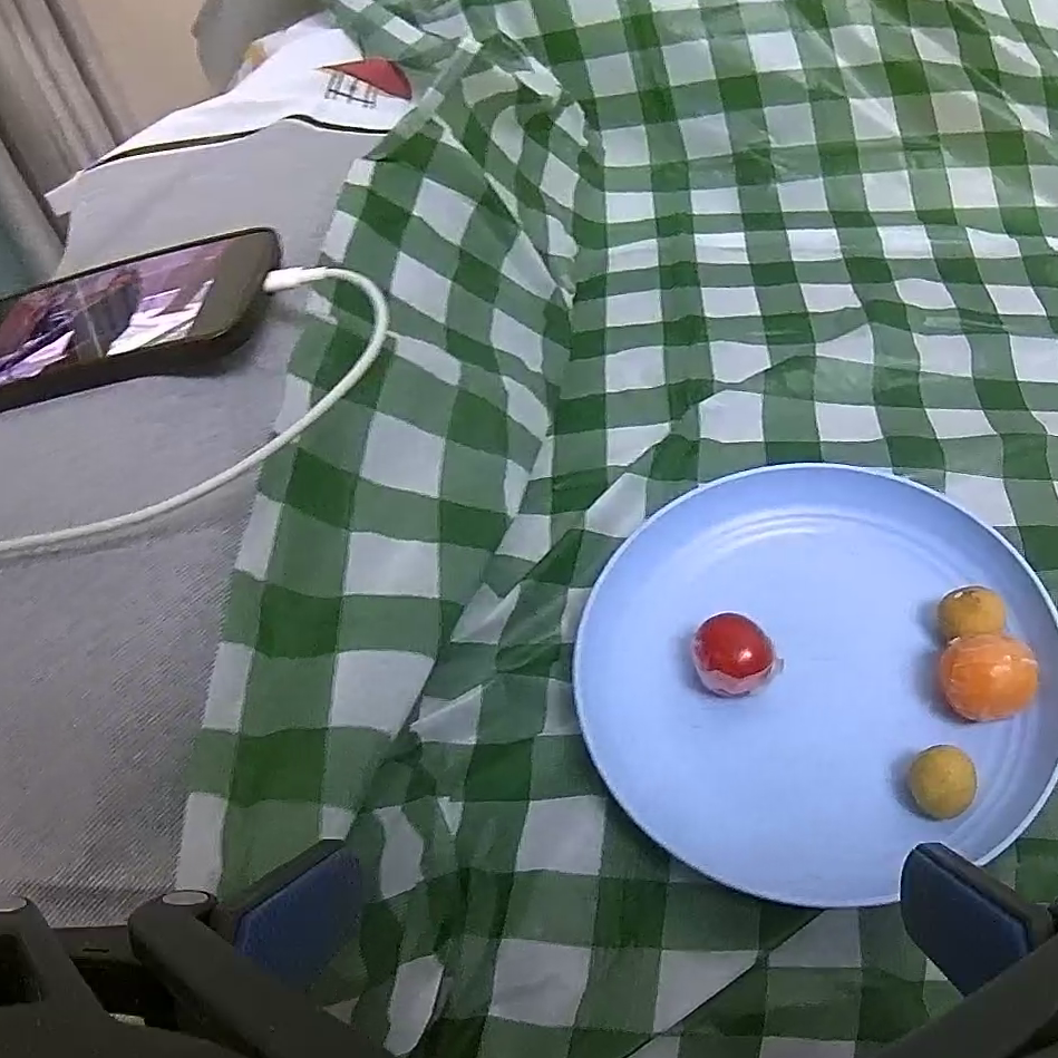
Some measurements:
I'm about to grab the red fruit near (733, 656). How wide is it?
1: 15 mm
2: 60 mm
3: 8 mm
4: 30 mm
4
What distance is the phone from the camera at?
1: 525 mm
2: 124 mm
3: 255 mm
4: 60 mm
3
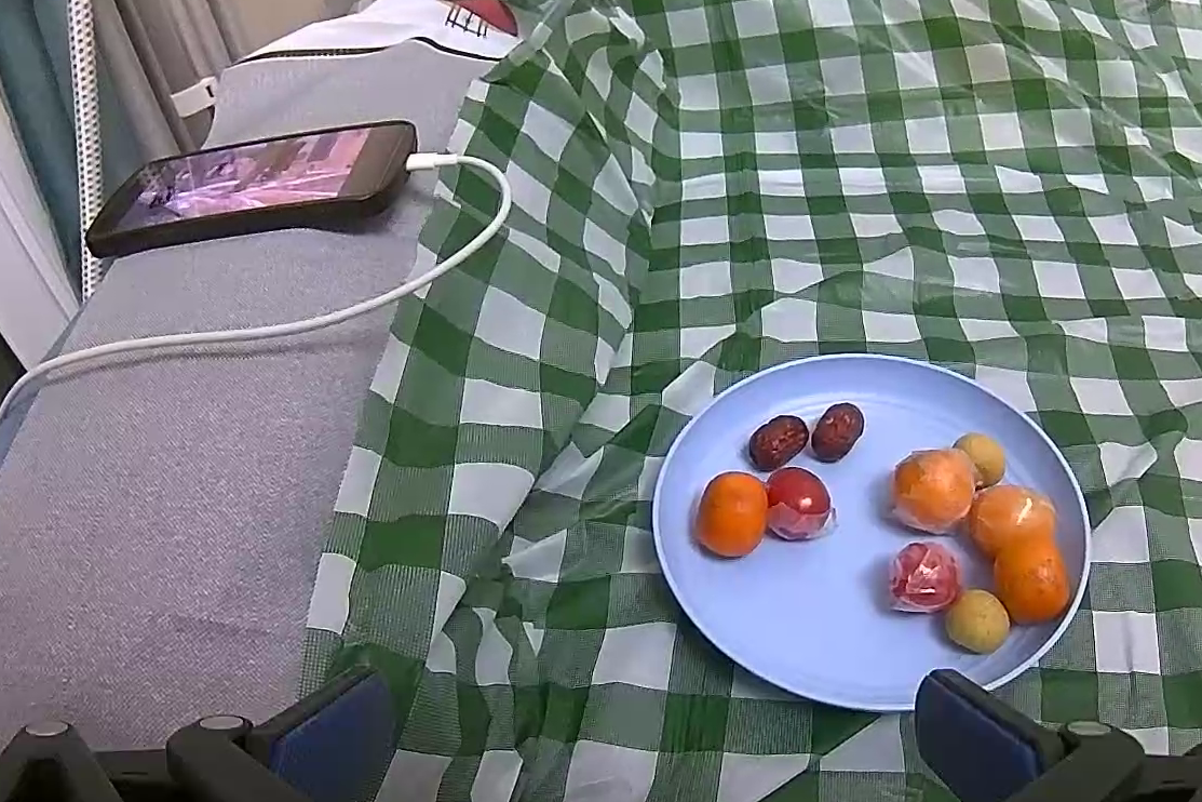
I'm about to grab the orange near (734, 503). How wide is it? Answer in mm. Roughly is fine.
30 mm
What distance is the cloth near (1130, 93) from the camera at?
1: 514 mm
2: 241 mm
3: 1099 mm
1
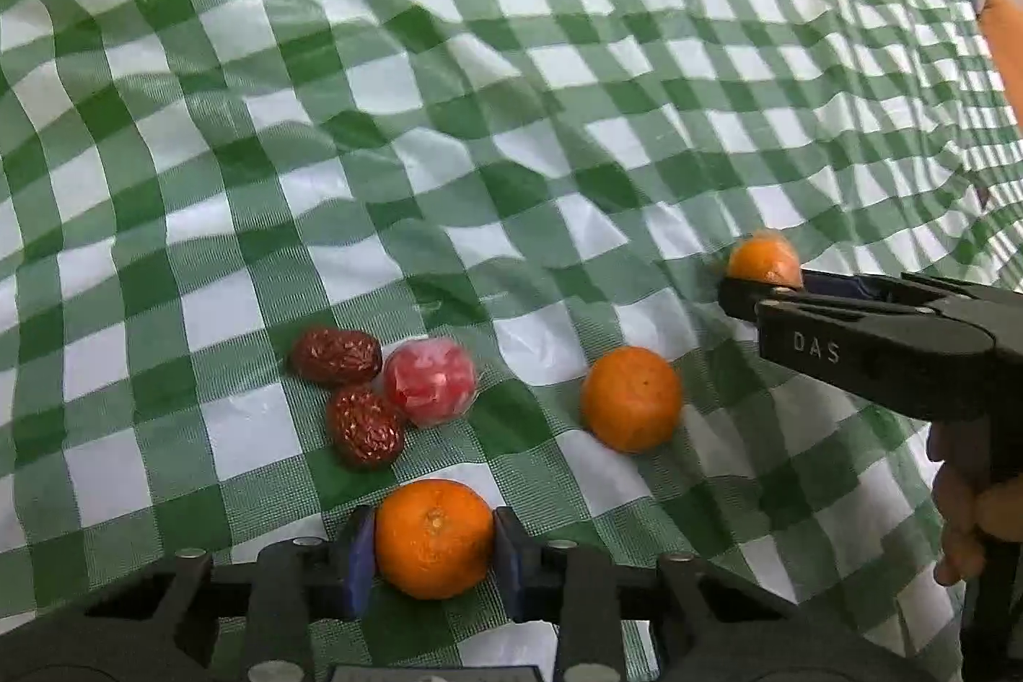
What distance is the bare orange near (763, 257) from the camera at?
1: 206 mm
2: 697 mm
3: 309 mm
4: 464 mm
1
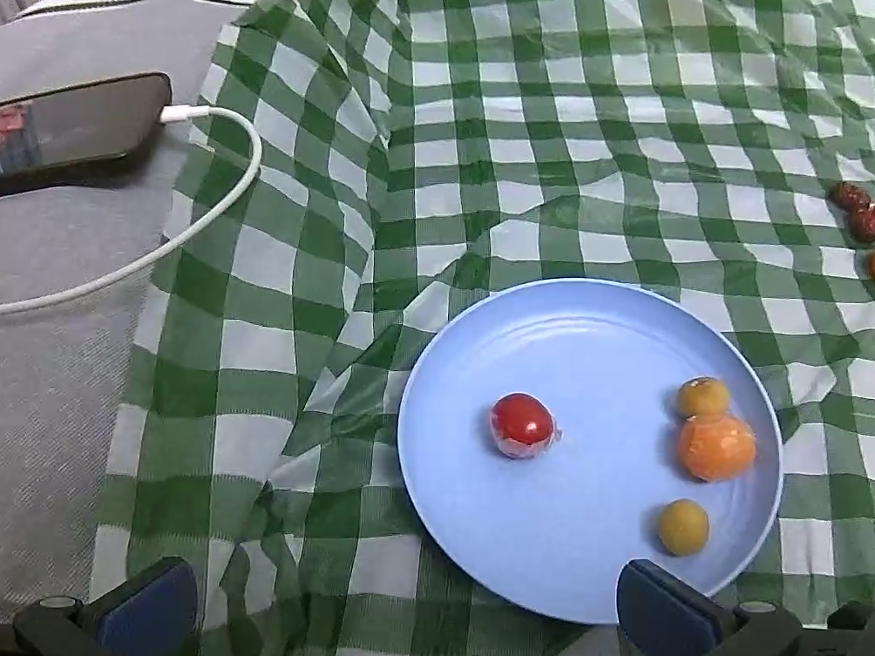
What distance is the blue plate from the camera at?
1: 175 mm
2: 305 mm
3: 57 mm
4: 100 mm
2
